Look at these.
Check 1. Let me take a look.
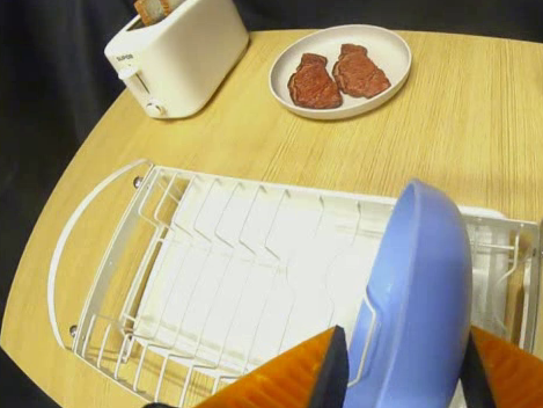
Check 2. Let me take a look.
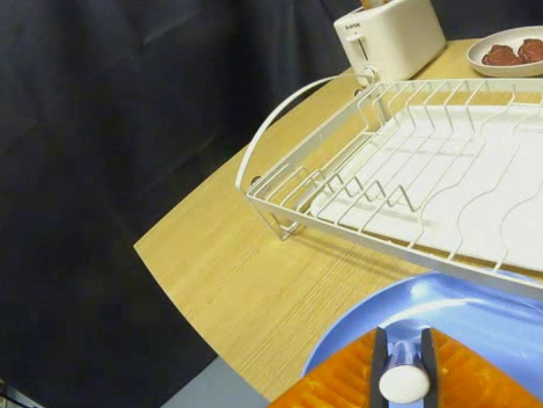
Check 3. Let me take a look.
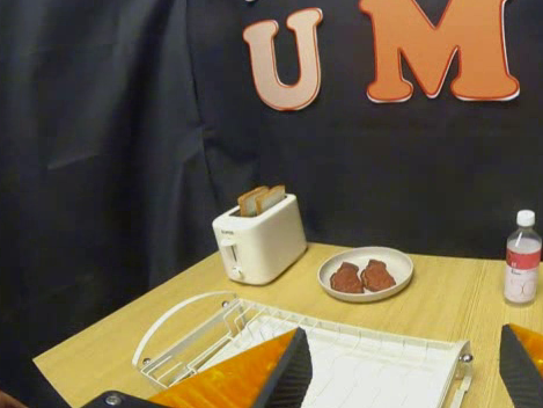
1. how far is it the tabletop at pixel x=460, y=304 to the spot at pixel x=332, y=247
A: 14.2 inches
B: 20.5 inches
A
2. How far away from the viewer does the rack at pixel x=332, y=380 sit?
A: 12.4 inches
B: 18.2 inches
B
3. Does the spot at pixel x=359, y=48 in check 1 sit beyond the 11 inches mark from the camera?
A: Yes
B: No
A
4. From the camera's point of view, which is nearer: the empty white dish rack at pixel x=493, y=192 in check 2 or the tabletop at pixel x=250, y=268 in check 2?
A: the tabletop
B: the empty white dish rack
B
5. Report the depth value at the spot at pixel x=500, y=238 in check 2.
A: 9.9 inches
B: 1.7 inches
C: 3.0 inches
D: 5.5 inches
A
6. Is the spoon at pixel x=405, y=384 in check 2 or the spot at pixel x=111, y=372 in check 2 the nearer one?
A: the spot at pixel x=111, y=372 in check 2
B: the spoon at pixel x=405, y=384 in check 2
B
